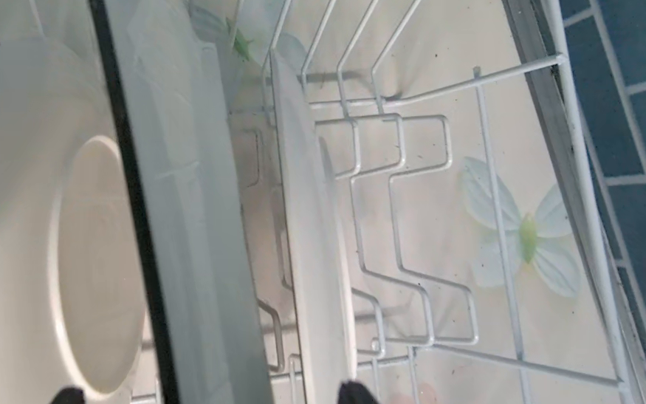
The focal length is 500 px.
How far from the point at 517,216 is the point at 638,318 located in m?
0.16

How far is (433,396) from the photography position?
366 millimetres

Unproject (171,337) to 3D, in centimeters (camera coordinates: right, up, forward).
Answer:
(-2.3, -1.9, 7.5)

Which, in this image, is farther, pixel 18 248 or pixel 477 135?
pixel 477 135

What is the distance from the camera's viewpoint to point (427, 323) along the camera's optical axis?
36.5 centimetres

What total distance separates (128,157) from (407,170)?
0.30 metres

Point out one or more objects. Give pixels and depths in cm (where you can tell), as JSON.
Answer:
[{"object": "thin white plate", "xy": [312, 237], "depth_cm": 16.9}, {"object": "round white plate", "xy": [6, 237], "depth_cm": 13.7}, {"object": "black-rimmed white plate", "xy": [190, 200]}]

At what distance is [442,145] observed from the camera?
0.38 m

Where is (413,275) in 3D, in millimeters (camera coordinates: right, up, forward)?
(53, -42, 357)

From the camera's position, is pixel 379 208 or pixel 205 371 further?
pixel 379 208

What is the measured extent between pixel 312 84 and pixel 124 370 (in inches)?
8.28

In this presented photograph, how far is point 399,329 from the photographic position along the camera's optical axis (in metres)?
0.36

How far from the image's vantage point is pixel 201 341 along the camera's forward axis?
8.5cm

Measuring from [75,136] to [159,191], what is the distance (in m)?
0.12

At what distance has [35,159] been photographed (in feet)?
0.49

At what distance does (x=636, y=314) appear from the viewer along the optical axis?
0.49 m

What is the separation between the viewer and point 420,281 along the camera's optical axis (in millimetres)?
368
